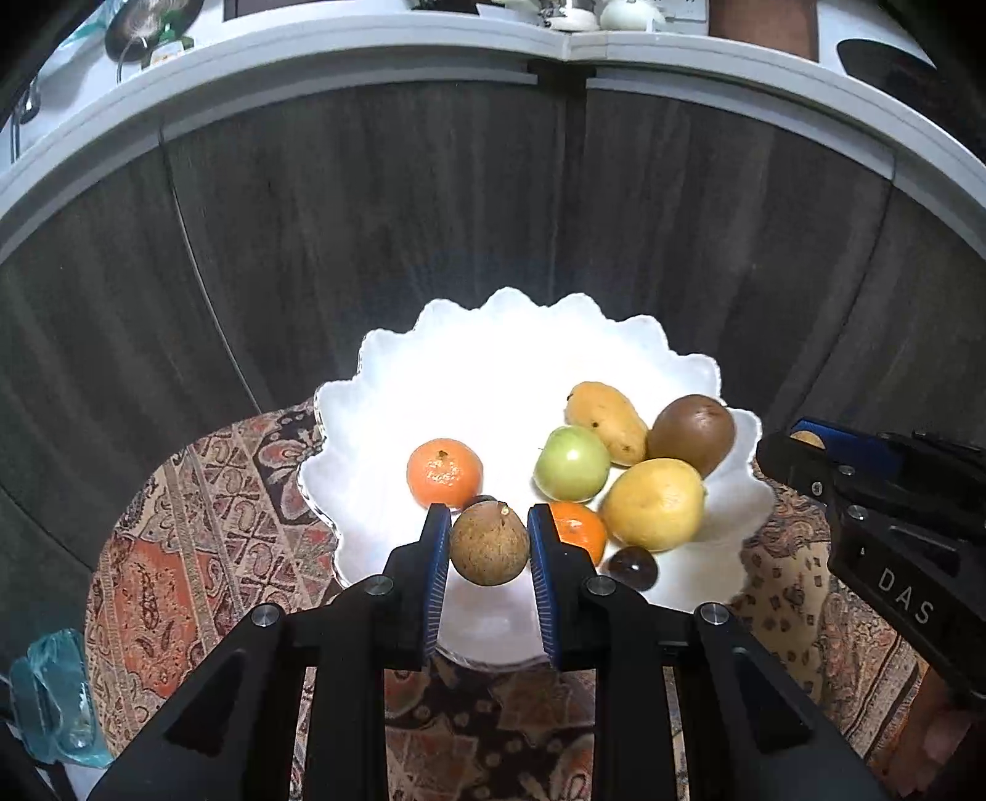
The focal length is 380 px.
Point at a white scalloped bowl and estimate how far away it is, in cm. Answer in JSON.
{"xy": [487, 376], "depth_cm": 30.1}
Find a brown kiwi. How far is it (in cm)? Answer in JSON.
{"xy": [693, 429], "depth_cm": 19.8}
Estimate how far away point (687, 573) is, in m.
0.179
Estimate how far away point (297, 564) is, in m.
0.212
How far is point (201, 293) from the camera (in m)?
0.265
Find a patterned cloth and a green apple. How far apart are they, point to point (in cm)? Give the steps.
Patterned cloth: pixel (217, 535), depth ≈ 21.9 cm
Green apple: pixel (573, 463), depth ≈ 21.3 cm
Difference across the image ≈ 25.7 cm
Depth difference = 21.9 - 21.3 = 0.6 cm
Distance = √(difference across the image² + depth difference²) = √(25.7² + 0.6²) = 25.7 cm
